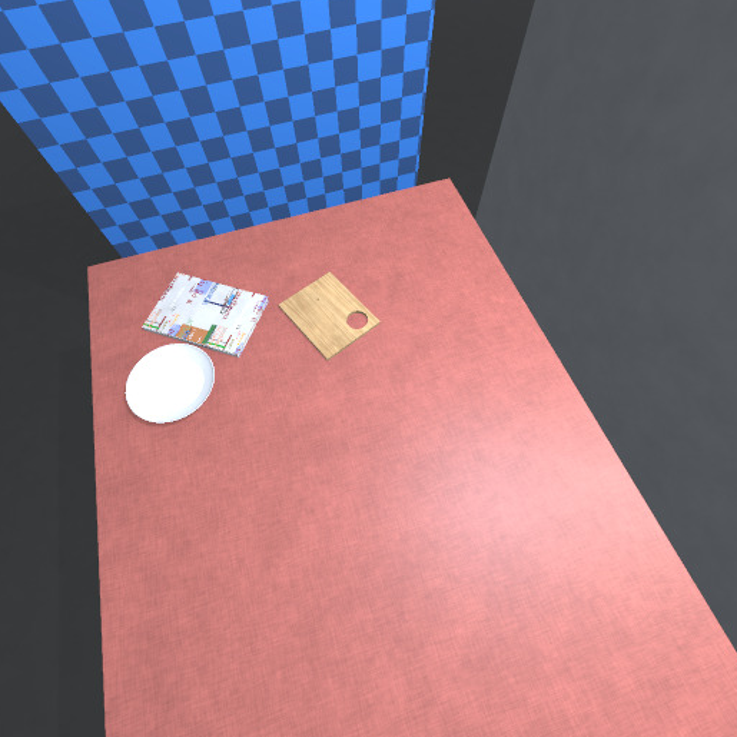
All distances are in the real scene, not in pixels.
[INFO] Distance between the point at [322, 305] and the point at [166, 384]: 0.338 m
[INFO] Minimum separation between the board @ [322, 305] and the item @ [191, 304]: 0.027 m
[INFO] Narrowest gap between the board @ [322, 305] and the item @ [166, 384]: 0.174 m
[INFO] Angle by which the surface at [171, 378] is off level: 0°
